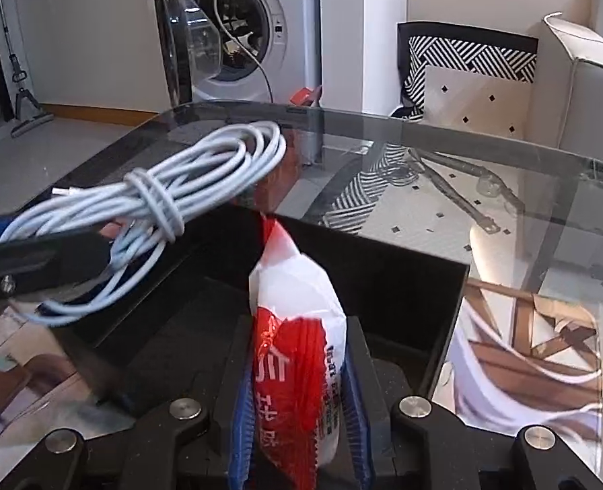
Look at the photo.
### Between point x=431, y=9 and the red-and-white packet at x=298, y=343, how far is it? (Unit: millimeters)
about 1601 mm

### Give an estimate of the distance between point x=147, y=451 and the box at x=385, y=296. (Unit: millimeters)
about 165 mm

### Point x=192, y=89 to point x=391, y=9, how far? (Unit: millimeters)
about 724 mm

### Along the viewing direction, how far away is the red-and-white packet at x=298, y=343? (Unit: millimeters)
about 102 mm

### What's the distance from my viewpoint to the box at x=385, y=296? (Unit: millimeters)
about 214 mm

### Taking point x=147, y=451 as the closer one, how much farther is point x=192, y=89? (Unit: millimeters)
about 893 mm

